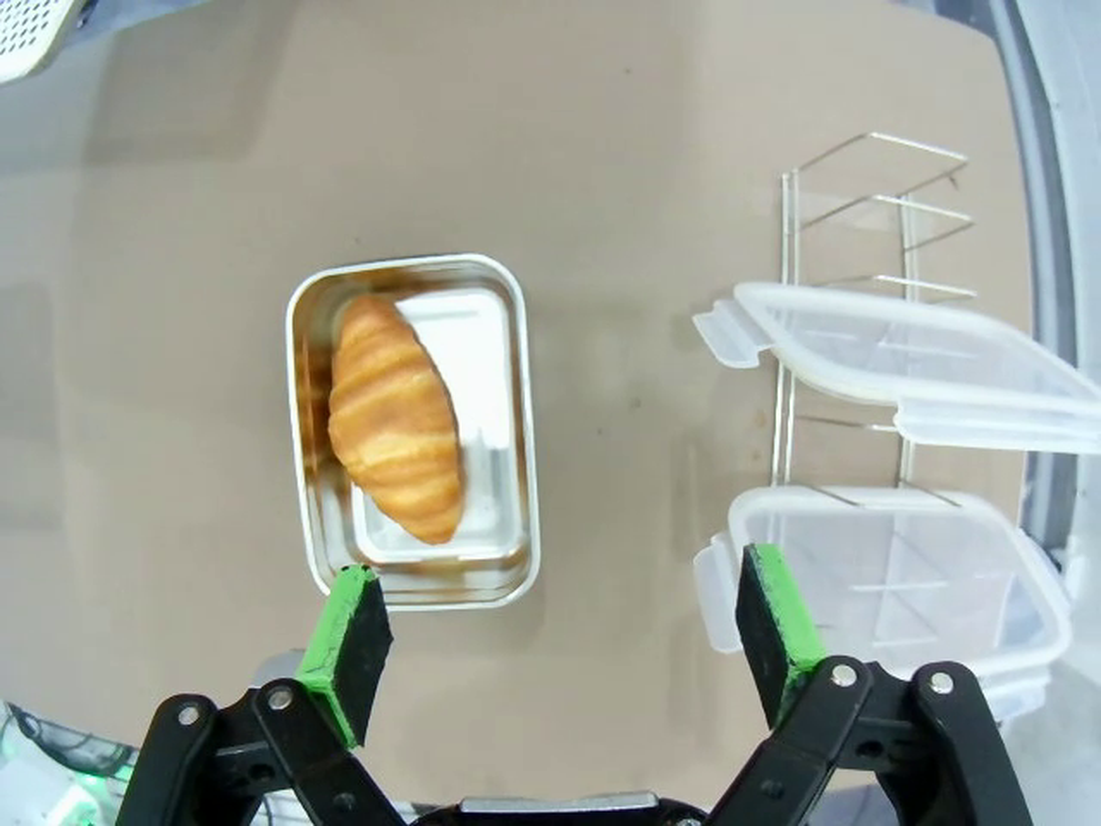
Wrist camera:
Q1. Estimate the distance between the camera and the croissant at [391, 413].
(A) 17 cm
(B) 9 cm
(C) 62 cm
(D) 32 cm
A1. D

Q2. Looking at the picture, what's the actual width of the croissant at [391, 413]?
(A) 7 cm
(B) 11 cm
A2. A

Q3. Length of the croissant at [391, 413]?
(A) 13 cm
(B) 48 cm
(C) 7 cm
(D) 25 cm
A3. A

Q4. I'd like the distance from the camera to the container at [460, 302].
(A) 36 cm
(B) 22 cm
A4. A

